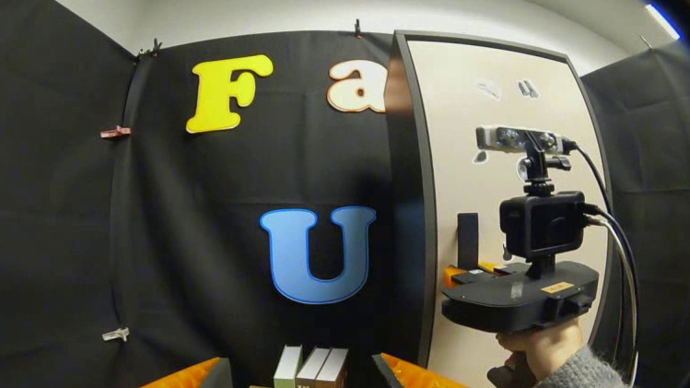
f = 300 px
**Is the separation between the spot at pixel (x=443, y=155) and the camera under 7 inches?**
No.

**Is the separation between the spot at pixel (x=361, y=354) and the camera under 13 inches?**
No.

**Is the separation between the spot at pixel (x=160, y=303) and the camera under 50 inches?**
Yes.

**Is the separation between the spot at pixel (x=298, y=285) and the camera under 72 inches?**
Yes.

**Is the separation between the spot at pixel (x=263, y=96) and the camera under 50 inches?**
Yes.

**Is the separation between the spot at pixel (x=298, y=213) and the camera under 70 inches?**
Yes.

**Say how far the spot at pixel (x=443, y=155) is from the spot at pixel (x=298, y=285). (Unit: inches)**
23.5

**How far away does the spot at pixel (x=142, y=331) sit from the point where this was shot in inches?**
26.3

